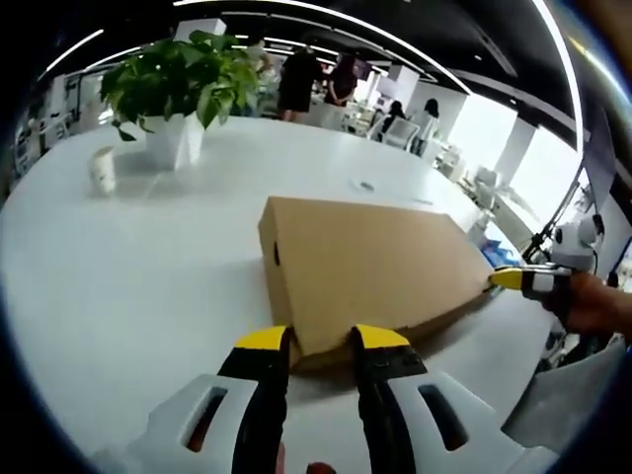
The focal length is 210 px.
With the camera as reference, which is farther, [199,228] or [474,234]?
[474,234]

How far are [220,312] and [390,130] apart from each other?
296.9 centimetres

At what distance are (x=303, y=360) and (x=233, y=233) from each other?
0.715 feet

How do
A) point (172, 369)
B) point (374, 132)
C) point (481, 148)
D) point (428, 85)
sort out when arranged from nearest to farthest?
point (172, 369), point (374, 132), point (481, 148), point (428, 85)

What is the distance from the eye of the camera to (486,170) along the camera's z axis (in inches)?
127.41

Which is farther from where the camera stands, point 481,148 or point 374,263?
point 481,148

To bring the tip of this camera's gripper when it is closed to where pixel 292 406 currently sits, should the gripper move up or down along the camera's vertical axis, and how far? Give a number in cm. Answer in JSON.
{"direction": "down", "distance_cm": 10.3}

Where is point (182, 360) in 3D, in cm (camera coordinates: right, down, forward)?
(-13.3, 11.8, 13.7)

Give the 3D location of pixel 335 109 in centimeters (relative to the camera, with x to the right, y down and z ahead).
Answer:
(16.3, -171.9, 246.9)

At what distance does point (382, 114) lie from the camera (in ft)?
9.65

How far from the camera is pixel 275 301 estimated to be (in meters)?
0.15

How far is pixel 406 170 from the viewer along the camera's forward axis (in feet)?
2.55

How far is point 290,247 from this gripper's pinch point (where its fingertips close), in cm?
5.6

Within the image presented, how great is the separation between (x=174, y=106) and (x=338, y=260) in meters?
0.39

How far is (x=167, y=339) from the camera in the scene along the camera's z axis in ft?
0.48

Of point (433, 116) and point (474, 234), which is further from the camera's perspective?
point (433, 116)

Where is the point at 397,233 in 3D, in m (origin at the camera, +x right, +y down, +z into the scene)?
(0.075, -0.002, 0.203)

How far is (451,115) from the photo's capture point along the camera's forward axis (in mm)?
4071

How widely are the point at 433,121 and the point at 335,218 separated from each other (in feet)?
12.20

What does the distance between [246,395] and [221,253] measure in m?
0.22

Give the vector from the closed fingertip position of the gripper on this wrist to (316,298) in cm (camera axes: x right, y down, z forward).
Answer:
(-0.2, -1.0, 0.6)

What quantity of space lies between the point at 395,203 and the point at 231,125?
649 mm

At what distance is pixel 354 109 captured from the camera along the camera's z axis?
3916 millimetres

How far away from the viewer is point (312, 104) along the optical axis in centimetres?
252.1

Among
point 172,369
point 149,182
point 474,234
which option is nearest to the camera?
point 172,369

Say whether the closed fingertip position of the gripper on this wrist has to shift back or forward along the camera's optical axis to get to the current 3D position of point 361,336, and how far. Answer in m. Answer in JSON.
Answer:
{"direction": "back", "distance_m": 0.026}

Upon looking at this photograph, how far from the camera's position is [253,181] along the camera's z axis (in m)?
0.40
